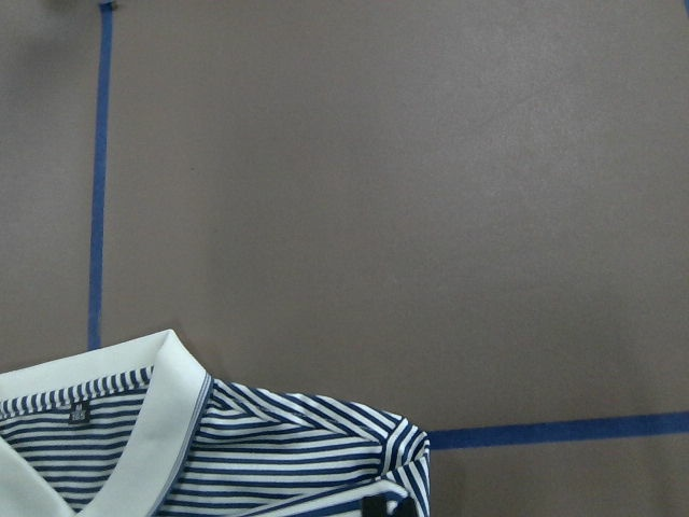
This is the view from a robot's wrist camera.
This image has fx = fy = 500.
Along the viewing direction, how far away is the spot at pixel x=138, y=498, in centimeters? 28.8 cm
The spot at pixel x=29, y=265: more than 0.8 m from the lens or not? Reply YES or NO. NO
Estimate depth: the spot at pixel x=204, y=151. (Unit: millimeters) 346 mm
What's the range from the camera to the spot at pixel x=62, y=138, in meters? 0.375 m
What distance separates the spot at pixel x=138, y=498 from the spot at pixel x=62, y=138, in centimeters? 26.2 cm
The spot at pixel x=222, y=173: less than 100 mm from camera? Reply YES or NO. NO
